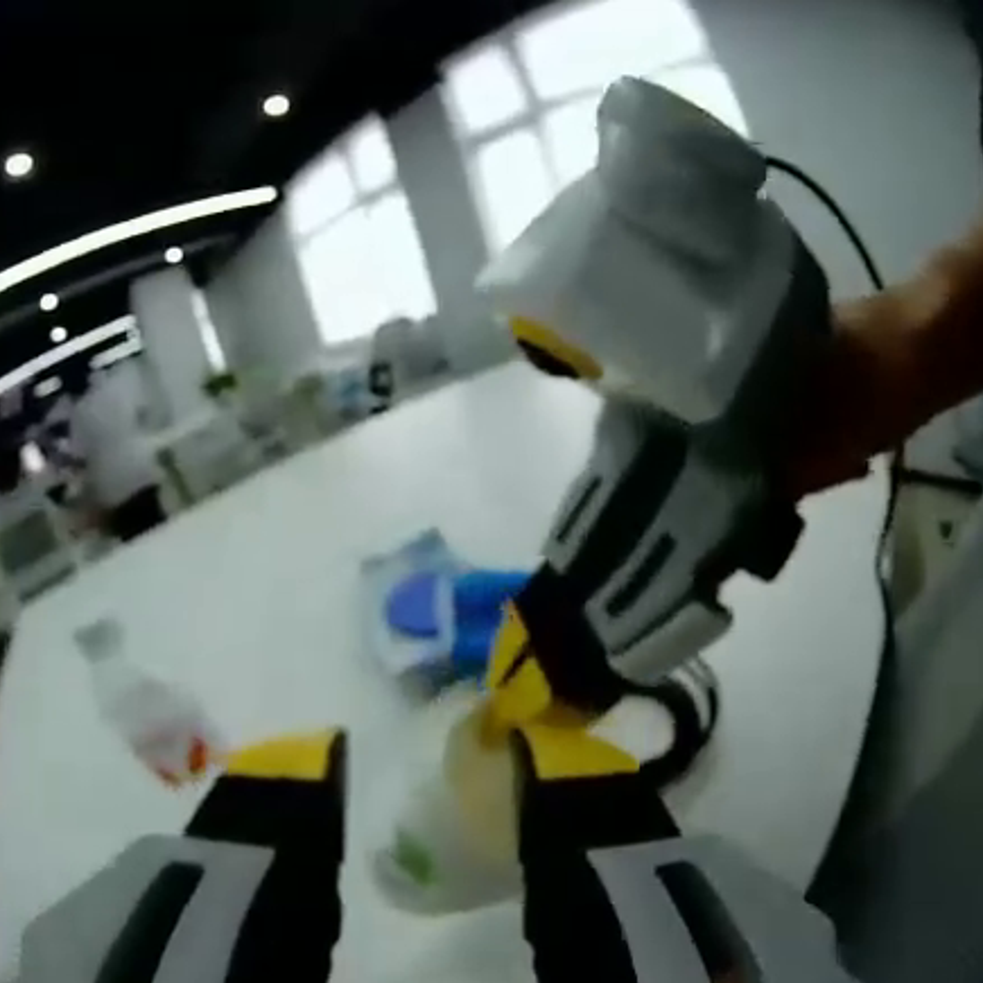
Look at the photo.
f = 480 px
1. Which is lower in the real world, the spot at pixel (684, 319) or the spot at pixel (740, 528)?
the spot at pixel (740, 528)
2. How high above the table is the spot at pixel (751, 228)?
about 26.4 cm
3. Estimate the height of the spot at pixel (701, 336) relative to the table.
about 24.2 cm
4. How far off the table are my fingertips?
about 16.1 cm
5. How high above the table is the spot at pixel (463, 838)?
about 11.3 cm
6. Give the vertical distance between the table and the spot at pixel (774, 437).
about 21.8 cm
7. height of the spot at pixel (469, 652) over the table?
about 3.1 cm
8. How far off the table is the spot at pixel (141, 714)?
about 11.8 cm
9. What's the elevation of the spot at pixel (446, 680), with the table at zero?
about 0.0 cm
